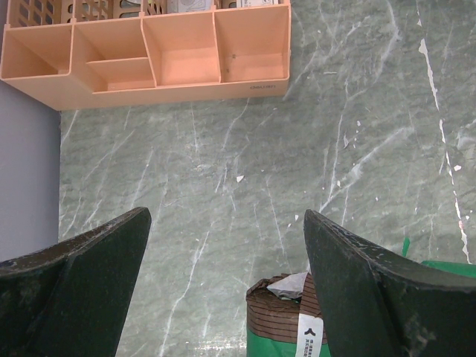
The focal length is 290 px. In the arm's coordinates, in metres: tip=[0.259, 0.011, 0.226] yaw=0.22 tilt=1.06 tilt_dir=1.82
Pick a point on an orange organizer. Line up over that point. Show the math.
Orange organizer: pixel (75, 53)
Going straight down, the gripper lands at: (251, 227)
Gap right in the picture ≈ -0.195 m
Gap up in the picture ≈ 0.191 m
Picture right, in the arm's axes = (cos(yaw), sin(yaw)) = (cos(0.22), sin(0.22)) = (0.976, 0.218)
Picture up, in the arm's axes = (-sin(yaw), cos(yaw)) = (-0.218, 0.976)
Move = gap right * picture right + gap up * picture up = -0.195 * (0.976, 0.218) + 0.191 * (-0.218, 0.976) = (-0.232, 0.144) m
New position = tip + move = (0.259, 0.011) + (-0.232, 0.144) = (0.027, 0.155) m
Distance to move = sqrt((-0.232)^2 + 0.144^2) = 0.273 m
Already lined up (within 0.02 m)? 0.273 >= 0.02, so no
